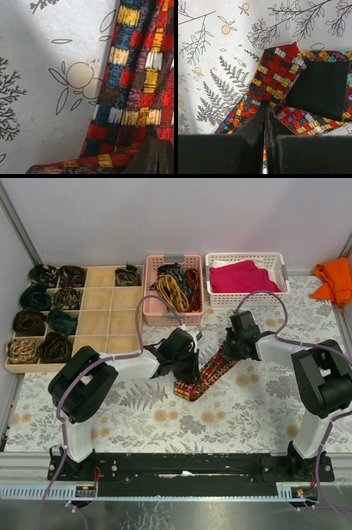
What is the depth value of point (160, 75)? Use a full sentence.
The distance from the camera to point (160, 75) is 0.143 m.
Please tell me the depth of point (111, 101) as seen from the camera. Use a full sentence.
The camera is separated from point (111, 101) by 0.143 m.
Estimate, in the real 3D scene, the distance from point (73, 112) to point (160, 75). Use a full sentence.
The actual distance between point (73, 112) and point (160, 75) is close to 0.036 m.
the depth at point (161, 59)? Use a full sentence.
In camera coordinates, point (161, 59) has a depth of 0.141 m.
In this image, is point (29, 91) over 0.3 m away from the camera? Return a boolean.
false
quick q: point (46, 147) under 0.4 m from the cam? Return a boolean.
true
